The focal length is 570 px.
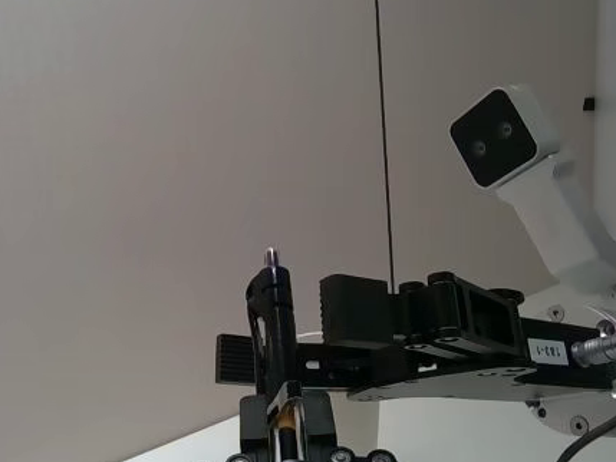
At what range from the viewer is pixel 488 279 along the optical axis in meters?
0.747

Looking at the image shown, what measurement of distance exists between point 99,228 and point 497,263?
0.517m

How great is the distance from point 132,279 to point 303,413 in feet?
1.150

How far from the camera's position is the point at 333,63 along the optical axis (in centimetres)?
55.6

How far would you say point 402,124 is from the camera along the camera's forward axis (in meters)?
0.620

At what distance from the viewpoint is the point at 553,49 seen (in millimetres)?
755

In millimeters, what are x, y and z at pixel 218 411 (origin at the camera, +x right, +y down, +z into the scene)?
(-87, 175, 546)

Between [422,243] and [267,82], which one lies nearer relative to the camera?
[267,82]

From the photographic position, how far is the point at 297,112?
0.541 m

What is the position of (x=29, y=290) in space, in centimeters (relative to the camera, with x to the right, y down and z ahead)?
(-21.8, 4.7, 42.6)

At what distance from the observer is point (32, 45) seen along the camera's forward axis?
1.318 feet

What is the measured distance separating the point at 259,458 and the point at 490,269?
64.3 centimetres

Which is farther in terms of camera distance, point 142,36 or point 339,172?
point 339,172

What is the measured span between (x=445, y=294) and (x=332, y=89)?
0.405 meters

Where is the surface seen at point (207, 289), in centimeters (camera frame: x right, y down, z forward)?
(-9.3, 5.3, 51.6)

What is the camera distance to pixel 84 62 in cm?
42.4

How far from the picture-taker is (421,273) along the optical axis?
670 mm

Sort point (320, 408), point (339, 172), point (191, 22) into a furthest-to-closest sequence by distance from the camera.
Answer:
point (339, 172)
point (191, 22)
point (320, 408)

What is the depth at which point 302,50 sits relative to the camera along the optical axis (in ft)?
1.749

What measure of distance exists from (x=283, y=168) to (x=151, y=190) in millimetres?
132

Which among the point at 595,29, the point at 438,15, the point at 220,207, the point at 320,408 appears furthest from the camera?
the point at 595,29

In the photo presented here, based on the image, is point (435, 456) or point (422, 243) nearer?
point (435, 456)

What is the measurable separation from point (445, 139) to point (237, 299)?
12.14 inches
